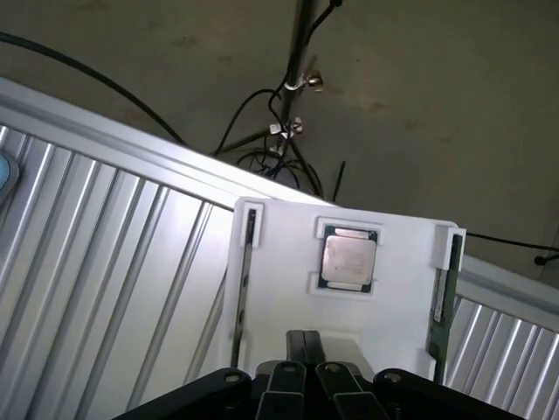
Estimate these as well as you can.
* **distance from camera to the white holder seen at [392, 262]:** 0.297 metres
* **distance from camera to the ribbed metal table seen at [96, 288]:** 0.295 metres
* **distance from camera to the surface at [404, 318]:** 0.299 metres
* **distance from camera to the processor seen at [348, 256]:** 0.282 metres
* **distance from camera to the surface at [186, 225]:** 0.298 metres
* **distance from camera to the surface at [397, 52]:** 1.191 metres
